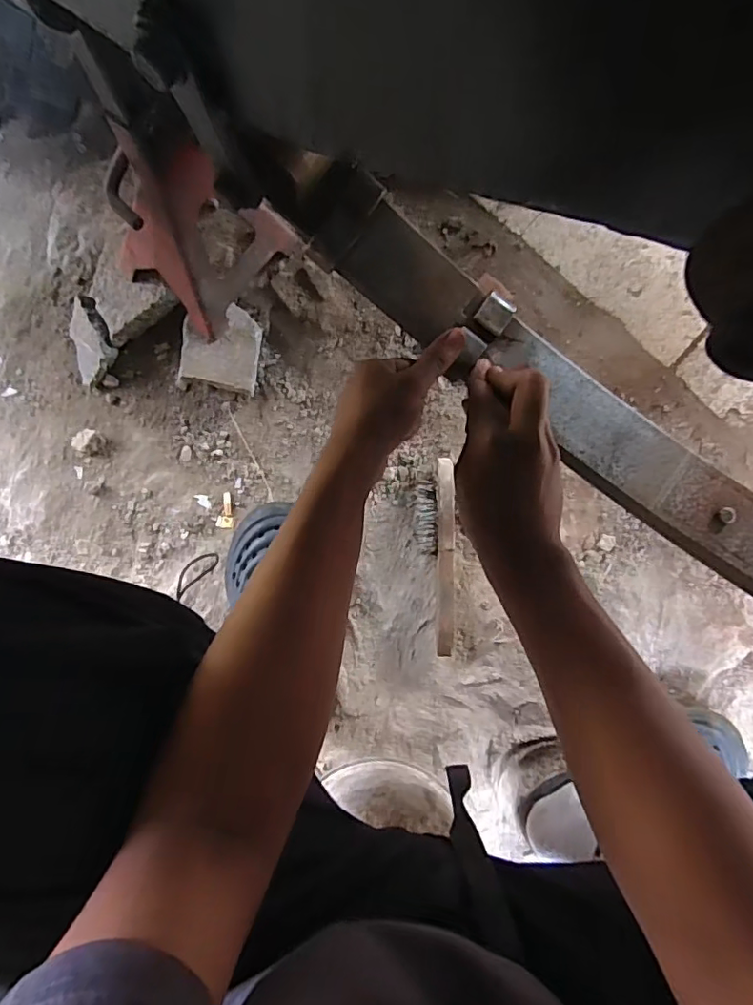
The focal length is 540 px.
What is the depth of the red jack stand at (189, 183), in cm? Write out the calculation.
Edge pixels: (83, 27), (288, 253)
Physical span ≈ 33.1 cm
Span in the image = √((288 − 83)² + (253 − 27)²) = 305 px
Depth = focal length × physical span ÷ span in the image = 540 × 33.1 ÷ 305 = 58.6 cm
